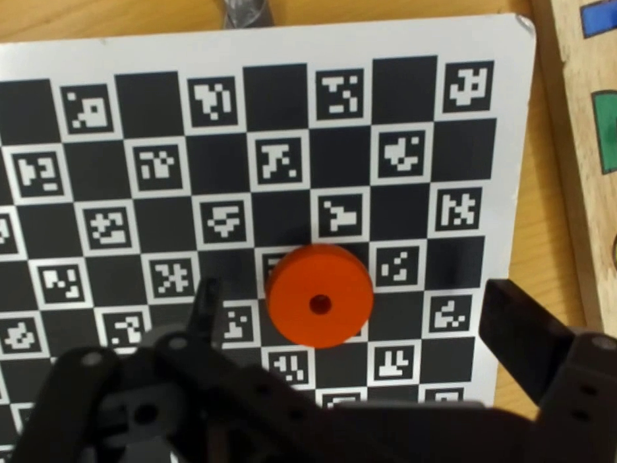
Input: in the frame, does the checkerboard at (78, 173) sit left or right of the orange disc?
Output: left
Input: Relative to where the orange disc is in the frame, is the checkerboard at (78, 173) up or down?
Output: up
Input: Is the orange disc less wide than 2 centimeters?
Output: nope
